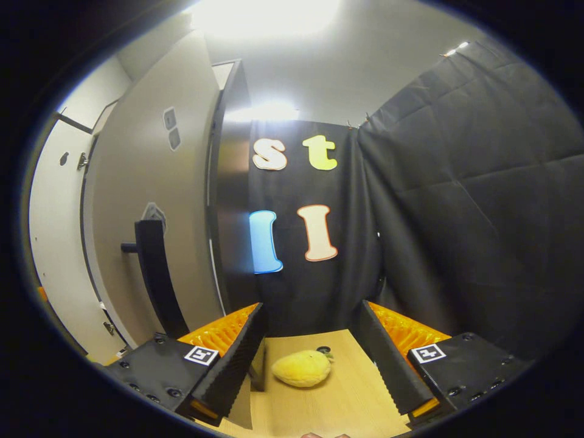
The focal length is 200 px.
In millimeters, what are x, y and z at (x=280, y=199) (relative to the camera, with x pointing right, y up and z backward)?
(-56, 109, -939)

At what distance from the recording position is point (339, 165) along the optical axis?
3.604ft

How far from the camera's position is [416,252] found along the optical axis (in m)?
0.68

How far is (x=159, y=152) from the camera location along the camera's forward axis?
0.559 feet

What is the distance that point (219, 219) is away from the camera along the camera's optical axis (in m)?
0.34

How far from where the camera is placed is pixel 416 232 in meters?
0.69

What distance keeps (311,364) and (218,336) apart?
55.8cm

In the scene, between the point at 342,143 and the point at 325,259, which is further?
the point at 342,143

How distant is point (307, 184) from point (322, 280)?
22.13 inches

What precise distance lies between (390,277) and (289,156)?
89.4 cm

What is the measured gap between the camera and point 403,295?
70.7 centimetres

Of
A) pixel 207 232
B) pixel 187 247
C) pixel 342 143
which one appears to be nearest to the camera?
pixel 187 247

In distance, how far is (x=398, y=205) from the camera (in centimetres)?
79.8

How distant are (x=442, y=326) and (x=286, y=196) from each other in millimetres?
976

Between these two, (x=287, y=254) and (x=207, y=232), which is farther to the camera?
(x=287, y=254)

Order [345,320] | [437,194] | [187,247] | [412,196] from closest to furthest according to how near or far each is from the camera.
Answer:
1. [187,247]
2. [437,194]
3. [412,196]
4. [345,320]

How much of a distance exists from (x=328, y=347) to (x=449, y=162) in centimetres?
96.2

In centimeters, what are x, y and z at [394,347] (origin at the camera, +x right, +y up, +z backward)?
(5.0, -7.5, -6.7)

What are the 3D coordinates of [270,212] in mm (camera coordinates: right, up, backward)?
(-95, 35, -844)

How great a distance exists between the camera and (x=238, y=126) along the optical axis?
1.491 ft

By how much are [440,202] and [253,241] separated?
75.9 centimetres

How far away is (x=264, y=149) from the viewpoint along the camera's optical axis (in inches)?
38.02

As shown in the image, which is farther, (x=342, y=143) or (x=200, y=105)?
(x=342, y=143)
